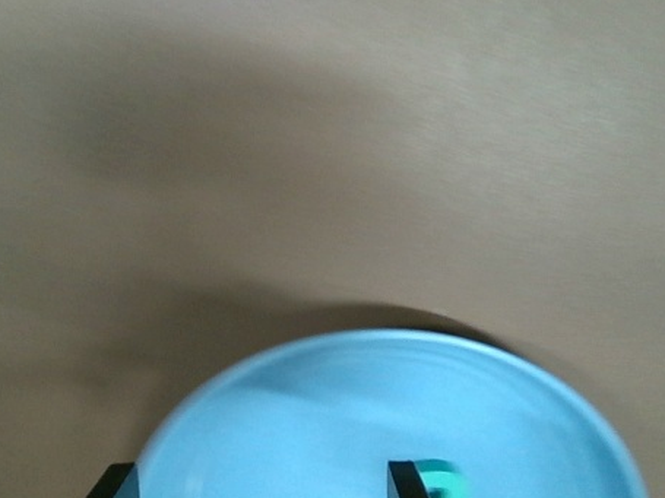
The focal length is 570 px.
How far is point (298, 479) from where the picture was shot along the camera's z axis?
0.732 ft

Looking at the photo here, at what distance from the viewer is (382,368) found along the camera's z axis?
0.210 m

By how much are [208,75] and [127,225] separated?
0.061 meters

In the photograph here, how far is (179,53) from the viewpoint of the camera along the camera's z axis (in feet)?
0.612

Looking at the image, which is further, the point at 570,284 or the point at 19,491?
the point at 19,491

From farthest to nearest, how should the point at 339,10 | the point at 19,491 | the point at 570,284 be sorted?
the point at 19,491 > the point at 570,284 > the point at 339,10

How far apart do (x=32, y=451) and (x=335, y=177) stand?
0.169m

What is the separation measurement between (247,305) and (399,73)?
97 millimetres

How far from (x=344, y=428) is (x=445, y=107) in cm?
12.4

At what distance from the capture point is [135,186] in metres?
0.198

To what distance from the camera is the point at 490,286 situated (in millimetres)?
207

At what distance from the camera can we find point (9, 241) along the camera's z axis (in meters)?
0.202

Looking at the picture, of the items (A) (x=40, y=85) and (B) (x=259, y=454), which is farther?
(B) (x=259, y=454)

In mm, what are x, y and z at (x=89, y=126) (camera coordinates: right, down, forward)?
(-84, -42, 192)

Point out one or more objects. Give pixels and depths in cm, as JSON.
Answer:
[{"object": "blue plate", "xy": [268, 476], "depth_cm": 22.2}]

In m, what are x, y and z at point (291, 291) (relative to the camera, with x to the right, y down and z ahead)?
(-0.015, 0.016, 0.207)

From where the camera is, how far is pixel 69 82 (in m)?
0.189

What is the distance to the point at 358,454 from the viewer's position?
0.723ft
